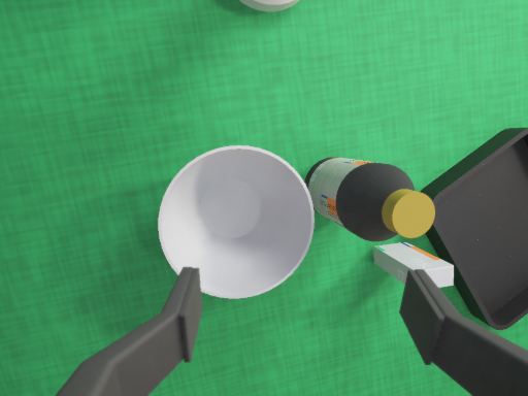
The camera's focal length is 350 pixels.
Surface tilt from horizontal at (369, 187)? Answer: About 59°.
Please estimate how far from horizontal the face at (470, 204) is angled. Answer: About 0°.
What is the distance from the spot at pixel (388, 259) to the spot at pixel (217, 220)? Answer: About 7 inches.
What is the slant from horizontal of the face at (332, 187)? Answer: About 90°.
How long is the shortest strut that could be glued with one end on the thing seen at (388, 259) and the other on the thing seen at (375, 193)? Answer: About 2 inches.
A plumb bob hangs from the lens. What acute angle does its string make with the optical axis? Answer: About 14°.
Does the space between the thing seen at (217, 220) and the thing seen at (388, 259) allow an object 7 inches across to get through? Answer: No.
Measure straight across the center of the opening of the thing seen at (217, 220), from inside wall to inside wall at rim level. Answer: About 5 inches.
